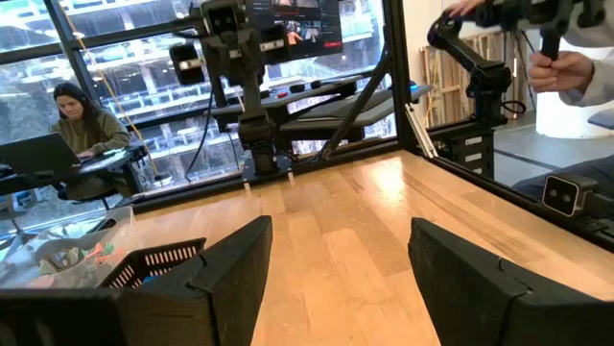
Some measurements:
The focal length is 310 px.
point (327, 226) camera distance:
508mm
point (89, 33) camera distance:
2854mm
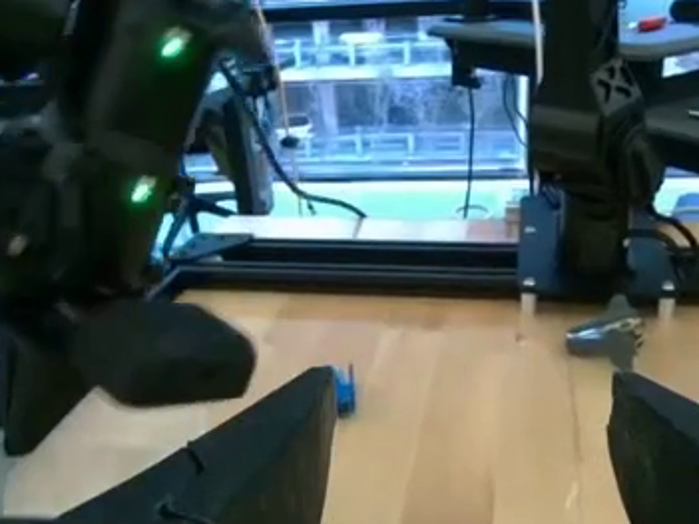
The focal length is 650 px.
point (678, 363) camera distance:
432mm
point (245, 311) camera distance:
557mm
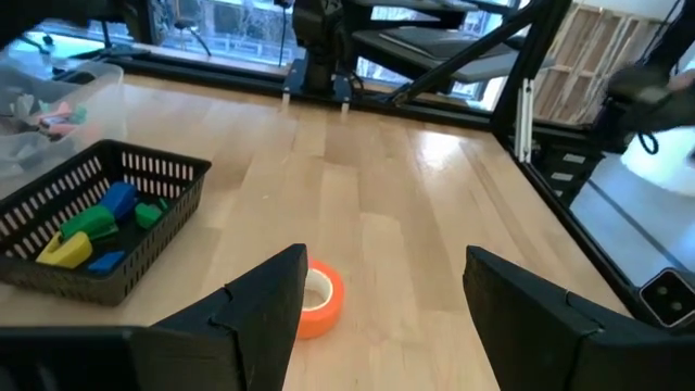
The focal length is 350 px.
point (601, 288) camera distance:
389mm
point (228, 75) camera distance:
661mm
